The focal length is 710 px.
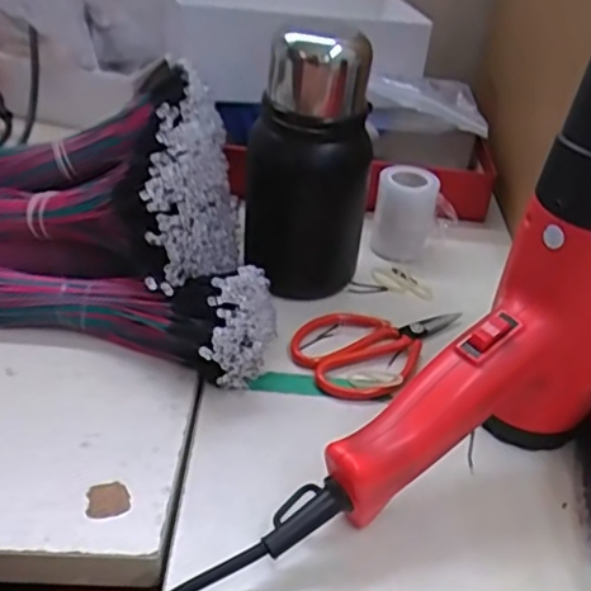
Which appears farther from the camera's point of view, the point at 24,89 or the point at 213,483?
the point at 24,89

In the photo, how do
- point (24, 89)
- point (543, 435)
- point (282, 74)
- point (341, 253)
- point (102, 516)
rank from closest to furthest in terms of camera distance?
point (102, 516) < point (543, 435) < point (282, 74) < point (341, 253) < point (24, 89)

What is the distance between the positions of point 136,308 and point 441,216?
0.899ft

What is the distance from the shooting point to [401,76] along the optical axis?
616 mm

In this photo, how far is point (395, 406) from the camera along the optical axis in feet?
1.144

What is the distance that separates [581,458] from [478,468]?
2.58 inches

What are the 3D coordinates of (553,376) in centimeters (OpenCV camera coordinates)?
(14.1, 4.4, 37.6)

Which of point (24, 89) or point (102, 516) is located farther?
point (24, 89)

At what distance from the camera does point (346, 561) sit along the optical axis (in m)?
0.345

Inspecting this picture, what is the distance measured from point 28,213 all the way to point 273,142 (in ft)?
0.549

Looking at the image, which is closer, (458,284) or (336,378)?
(336,378)

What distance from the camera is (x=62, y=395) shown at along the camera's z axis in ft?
1.392

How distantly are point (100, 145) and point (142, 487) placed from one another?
0.922 feet

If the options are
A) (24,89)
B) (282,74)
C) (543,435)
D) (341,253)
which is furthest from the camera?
(24,89)

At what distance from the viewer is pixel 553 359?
37.0cm

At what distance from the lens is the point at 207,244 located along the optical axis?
44.8 cm

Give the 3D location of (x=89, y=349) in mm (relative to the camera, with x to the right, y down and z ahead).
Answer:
(-131, 35, 460)

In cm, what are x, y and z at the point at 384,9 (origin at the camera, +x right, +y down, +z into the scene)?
(9.2, -29.3, 73.1)

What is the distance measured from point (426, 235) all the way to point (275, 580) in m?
0.317

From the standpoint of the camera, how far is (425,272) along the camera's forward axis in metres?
0.565

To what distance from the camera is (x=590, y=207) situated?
33.1 cm

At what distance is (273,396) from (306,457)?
0.056 meters

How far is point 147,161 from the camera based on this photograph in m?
0.430
